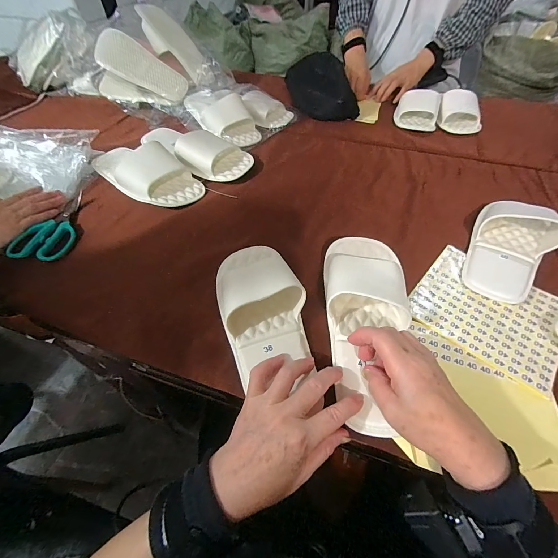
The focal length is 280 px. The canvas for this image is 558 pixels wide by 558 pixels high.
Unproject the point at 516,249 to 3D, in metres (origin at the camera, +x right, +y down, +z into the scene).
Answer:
(0.352, -0.044, 0.415)

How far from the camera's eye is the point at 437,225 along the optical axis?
46.9cm

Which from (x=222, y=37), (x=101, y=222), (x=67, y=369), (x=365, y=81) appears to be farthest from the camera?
(x=222, y=37)

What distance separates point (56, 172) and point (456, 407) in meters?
0.701

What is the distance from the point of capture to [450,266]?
406mm

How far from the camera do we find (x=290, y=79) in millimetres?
746

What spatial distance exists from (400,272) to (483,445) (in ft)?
0.664

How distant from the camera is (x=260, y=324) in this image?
1.111ft

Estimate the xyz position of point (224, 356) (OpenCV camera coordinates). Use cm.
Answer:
(-6.3, 8.9, 32.5)

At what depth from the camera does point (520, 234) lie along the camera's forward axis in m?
0.439

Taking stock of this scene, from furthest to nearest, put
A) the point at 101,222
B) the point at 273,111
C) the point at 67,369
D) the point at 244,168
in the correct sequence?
the point at 67,369
the point at 273,111
the point at 244,168
the point at 101,222

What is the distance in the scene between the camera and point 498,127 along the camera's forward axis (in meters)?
0.692

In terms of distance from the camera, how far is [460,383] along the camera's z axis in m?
0.309

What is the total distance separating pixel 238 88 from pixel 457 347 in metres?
0.769

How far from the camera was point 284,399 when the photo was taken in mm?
263

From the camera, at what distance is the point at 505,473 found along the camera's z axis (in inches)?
8.09

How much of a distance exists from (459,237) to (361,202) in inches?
6.67

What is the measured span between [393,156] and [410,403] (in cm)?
53.7

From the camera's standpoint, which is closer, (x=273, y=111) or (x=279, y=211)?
(x=279, y=211)

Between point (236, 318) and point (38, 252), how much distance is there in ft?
1.076

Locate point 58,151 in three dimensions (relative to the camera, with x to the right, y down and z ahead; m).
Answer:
(-0.433, -0.249, 0.549)

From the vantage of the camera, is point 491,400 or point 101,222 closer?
point 491,400

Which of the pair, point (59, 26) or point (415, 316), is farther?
point (59, 26)
